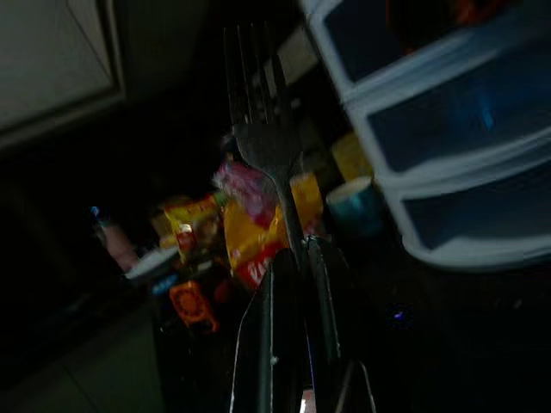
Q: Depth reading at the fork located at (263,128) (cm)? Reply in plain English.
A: Approximately 12.7 cm.
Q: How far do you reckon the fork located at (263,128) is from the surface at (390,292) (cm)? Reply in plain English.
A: They're about 34.4 cm apart.
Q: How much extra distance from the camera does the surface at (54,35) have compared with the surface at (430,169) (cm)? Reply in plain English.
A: It's 51.7 cm farther away.
